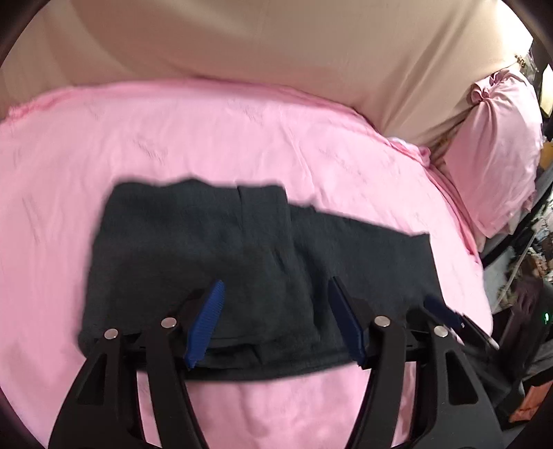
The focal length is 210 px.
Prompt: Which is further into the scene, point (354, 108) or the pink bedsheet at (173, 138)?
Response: Point (354, 108)

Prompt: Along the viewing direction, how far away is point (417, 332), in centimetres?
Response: 6.9 centimeters

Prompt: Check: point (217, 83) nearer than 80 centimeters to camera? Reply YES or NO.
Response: YES

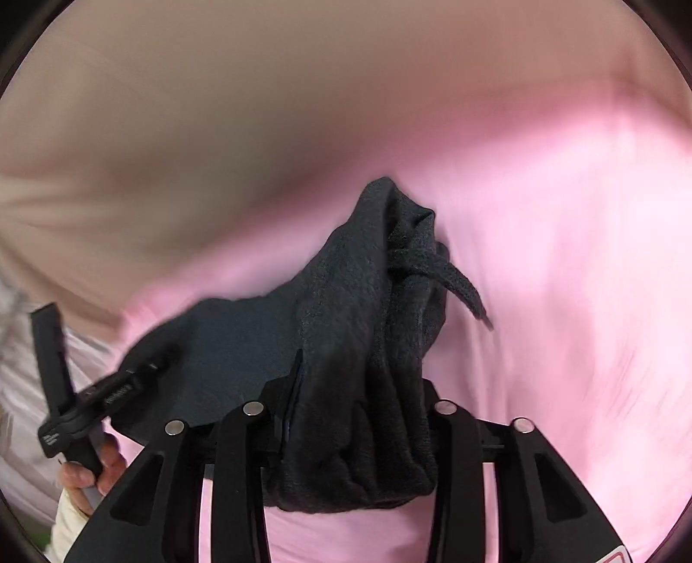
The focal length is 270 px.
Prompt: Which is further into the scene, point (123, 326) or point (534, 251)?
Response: Point (123, 326)

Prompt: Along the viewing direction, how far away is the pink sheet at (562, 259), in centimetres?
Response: 15.0 centimeters

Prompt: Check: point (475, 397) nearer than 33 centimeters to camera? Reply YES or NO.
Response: YES

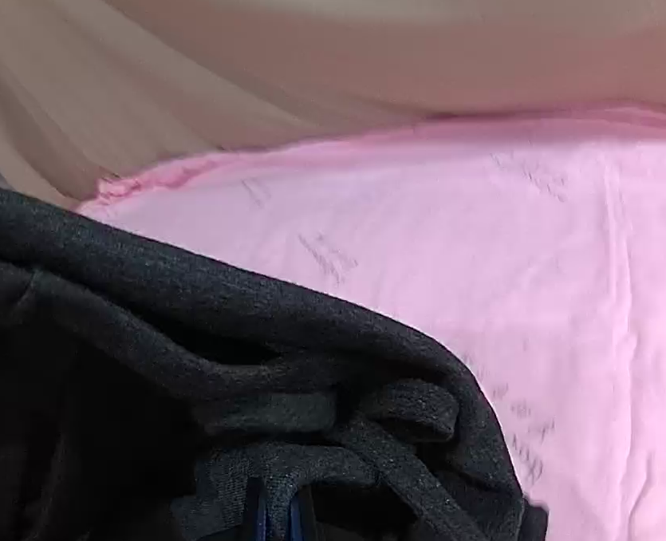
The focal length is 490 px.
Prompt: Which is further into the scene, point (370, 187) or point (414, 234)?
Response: Point (370, 187)

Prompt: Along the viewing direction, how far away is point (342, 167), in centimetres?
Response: 59.7 centimeters

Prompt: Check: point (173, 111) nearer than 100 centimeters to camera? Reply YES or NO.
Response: YES

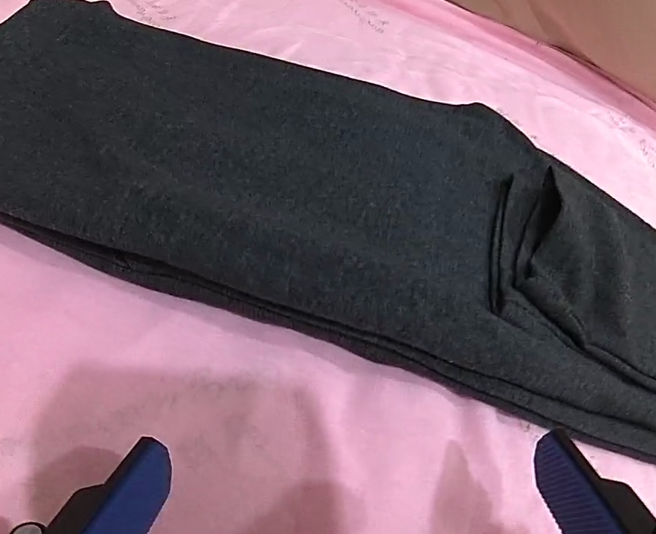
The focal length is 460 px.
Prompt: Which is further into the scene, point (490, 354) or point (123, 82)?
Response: Point (123, 82)

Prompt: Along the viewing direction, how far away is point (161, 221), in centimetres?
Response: 14.3 centimeters

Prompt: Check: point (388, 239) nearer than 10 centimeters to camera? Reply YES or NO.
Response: NO

